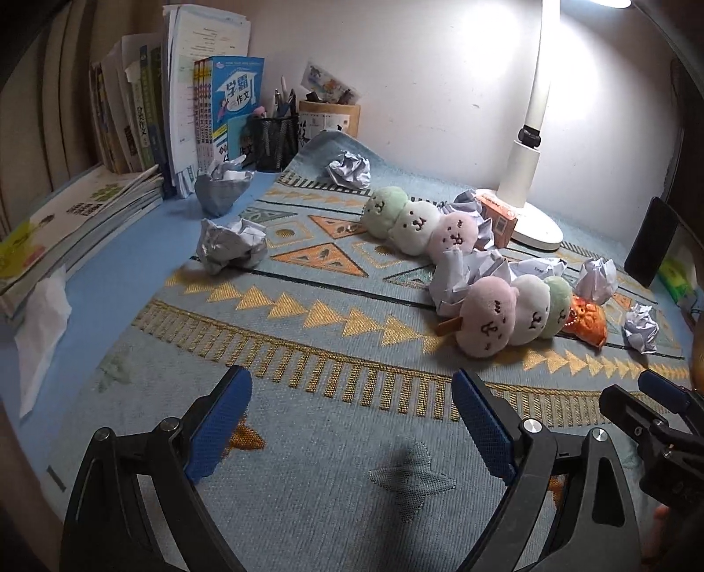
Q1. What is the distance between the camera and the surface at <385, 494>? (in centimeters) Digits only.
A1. 10.1

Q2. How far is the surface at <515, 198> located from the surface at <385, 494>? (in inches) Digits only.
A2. 15.9

